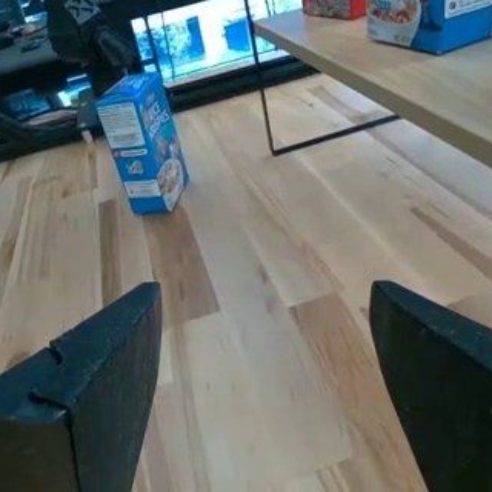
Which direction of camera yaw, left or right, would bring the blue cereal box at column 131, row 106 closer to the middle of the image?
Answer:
Left
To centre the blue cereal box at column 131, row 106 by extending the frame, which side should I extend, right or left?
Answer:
Left
